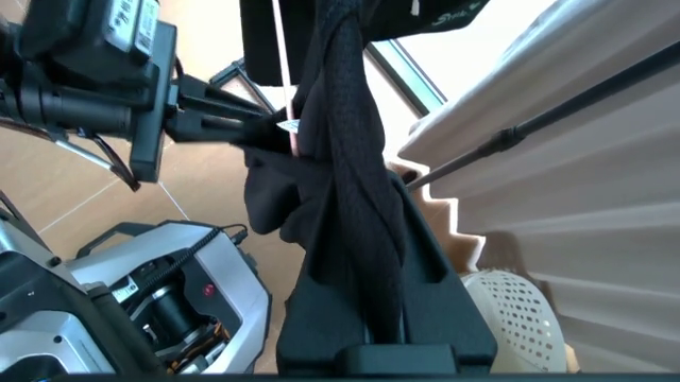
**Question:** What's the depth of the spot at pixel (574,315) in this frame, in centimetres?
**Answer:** About 100.5cm.

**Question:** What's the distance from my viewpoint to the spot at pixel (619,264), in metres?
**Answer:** Estimated at 0.764m.

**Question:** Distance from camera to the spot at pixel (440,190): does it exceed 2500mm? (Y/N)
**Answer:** N

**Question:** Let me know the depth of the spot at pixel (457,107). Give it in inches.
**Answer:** Somewhere near 33.8in.

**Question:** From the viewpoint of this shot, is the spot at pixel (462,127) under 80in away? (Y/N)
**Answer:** Y

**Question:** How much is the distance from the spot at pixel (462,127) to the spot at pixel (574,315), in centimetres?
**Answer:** Around 65.1cm, point to point.

